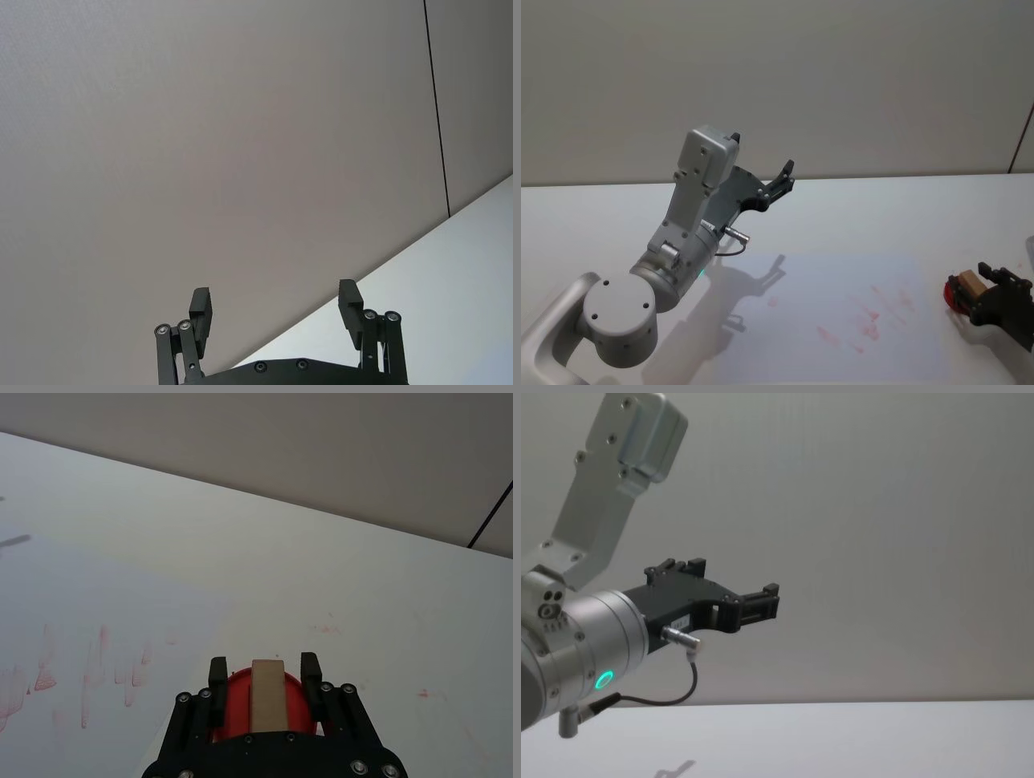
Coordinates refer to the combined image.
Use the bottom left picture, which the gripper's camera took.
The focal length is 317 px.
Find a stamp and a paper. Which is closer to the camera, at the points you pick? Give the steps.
Stamp: at (269, 691), depth: about 14.4 cm
Paper: at (121, 594), depth: about 25.9 cm
Comparison: 14.4 < 25.9
Answer: stamp
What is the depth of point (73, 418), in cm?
40.8
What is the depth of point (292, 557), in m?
0.316
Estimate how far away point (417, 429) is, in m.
0.305
